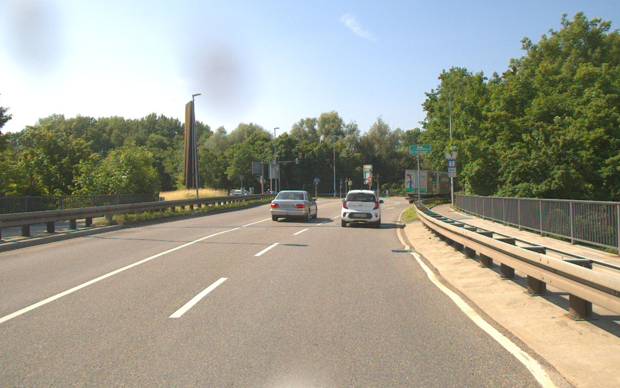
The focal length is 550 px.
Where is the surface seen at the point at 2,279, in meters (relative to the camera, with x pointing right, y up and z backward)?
(-4.99, -1.33, -9.09)

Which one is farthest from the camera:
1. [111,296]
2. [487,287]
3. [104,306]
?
[487,287]

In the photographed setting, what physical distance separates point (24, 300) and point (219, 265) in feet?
13.0

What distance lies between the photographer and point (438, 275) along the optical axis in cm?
980

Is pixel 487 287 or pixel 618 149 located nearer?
pixel 487 287

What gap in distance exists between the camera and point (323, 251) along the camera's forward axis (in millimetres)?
13453

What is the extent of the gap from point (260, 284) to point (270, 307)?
1665 millimetres

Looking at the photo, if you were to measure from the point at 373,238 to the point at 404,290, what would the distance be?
864cm

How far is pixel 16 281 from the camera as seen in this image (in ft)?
29.2

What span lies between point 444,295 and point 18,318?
5.49 metres

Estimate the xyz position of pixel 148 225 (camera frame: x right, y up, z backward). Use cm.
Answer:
(-626, -118, -2162)

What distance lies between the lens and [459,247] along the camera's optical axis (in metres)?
12.6

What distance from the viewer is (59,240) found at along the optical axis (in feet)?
50.4

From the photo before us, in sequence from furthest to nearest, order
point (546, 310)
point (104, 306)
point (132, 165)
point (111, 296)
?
point (132, 165) → point (111, 296) → point (104, 306) → point (546, 310)

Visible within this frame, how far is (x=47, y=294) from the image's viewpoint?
776cm

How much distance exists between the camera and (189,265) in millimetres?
10711

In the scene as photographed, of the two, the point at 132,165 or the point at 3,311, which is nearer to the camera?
the point at 3,311

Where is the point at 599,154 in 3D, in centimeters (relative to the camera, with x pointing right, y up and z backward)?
(1673, 218, -3164)

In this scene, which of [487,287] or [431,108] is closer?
[487,287]

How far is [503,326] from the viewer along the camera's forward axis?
6.16 meters

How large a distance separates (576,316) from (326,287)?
369cm

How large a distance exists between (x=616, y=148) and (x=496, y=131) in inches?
277

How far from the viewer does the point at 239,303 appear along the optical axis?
7.35 m
